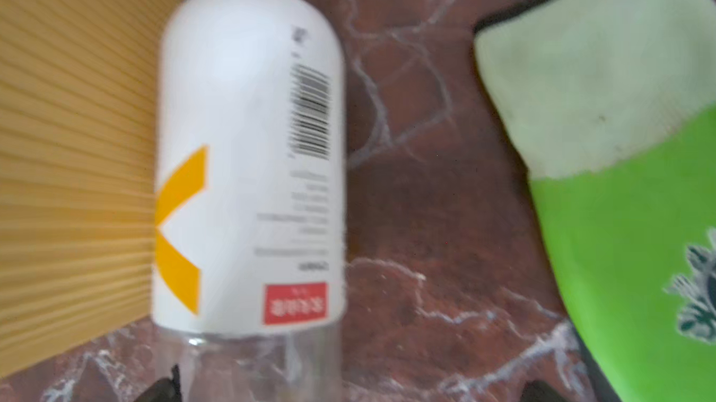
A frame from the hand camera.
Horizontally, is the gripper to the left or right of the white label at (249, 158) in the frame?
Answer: right
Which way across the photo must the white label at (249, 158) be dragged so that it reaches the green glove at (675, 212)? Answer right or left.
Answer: right
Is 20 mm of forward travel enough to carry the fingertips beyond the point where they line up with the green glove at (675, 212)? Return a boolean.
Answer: false
